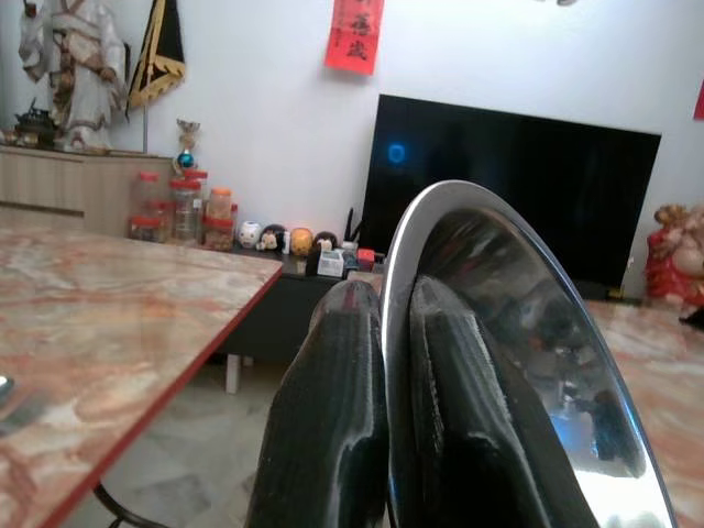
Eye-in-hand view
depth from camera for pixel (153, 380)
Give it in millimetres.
I'd say 459 millimetres.
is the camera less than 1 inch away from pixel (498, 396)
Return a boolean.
false
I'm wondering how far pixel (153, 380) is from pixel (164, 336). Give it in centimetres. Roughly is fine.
Just about 11 centimetres.
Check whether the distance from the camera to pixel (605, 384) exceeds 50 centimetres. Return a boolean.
false
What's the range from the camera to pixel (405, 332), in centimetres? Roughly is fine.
The depth is 9 centimetres.
